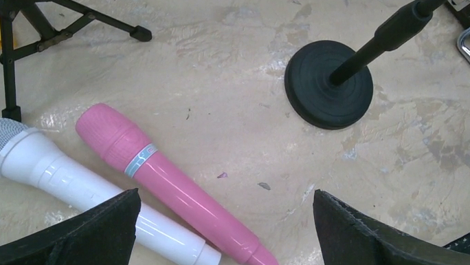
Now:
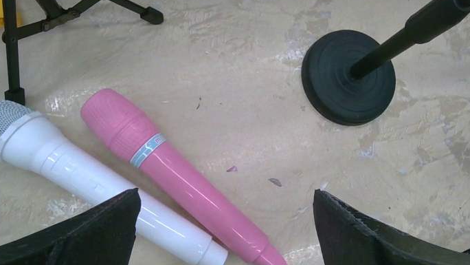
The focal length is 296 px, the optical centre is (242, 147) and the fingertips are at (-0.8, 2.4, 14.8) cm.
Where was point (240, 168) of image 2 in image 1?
[230, 174]
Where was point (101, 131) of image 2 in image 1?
[96, 144]
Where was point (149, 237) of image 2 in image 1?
[144, 243]
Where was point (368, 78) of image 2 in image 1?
[347, 84]
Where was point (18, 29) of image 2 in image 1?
[14, 50]
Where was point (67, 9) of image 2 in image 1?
[60, 31]
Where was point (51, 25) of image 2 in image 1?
[45, 46]
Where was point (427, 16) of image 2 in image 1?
[392, 26]
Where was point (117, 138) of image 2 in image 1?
[112, 149]
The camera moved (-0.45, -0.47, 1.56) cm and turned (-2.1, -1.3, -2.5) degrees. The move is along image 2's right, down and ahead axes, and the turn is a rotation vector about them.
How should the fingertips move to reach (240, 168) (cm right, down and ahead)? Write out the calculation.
Same point in image 1: (230, 174)
Lens distortion: small
Corrected for the turn = (230, 174) rotated by (2.1, 1.3, 2.5) degrees = (236, 163)
Shift in y = 163 - 168 = -5 px, too small to triangulate
Depth ≈ 30.2 cm
Right of the camera = (x - centre x) · depth / focal length = (240 - 242) · 30.2 / 296 = -0.2 cm
Down from the camera = (y - centre y) · depth / focal length = (168 - 147) · 30.2 / 296 = 2.1 cm
From the fingertips = (right, down, depth) - fingertips = (-0.2, 2.1, 30.2) - (-0.8, 2.4, 14.8) = (0.6, -0.3, 15.4) cm
If I closed now, would that point be between the fingertips? no
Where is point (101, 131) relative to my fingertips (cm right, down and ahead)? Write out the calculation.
Same point in image 1: (96, 144)
Lens distortion: small
Corrected for the turn = (96, 144) rotated by (2.1, 1.3, 2.5) degrees = (105, 127)
Shift in x = 105 - 101 = 4 px, too small to triangulate
Depth ≈ 24.7 cm
Right of the camera = (x - centre x) · depth / focal length = (101 - 242) · 24.7 / 296 = -11.8 cm
Down from the camera = (y - centre y) · depth / focal length = (131 - 147) · 24.7 / 296 = -1.3 cm
From the fingertips = (right, down, depth) - fingertips = (-11.8, -1.3, 24.7) - (-0.8, 2.4, 14.8) = (-11.0, -3.7, 9.9) cm
If I closed now, would that point be between the fingertips? no
